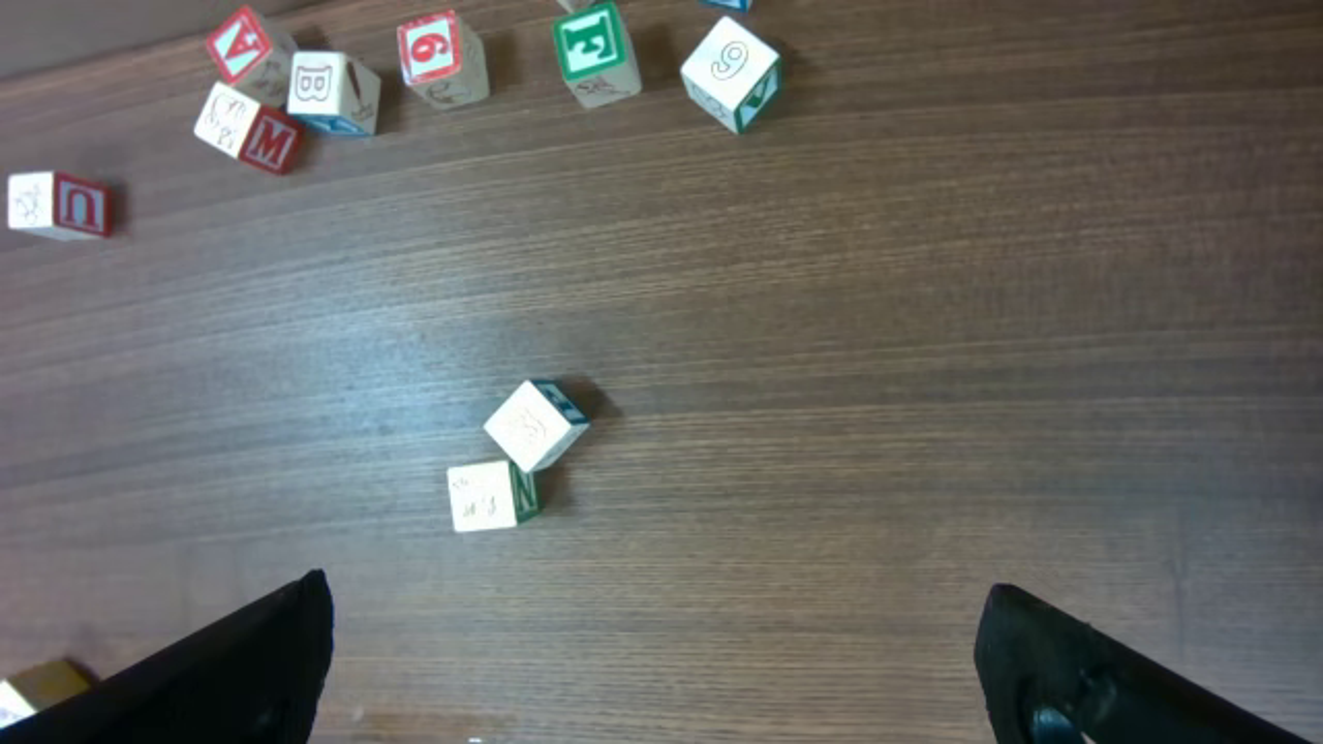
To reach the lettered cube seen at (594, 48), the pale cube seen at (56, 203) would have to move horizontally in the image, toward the right.
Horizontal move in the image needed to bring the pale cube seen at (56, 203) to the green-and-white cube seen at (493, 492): right.
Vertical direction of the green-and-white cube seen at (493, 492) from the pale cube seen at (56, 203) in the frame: down
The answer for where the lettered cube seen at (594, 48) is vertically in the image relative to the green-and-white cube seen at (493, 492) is up.
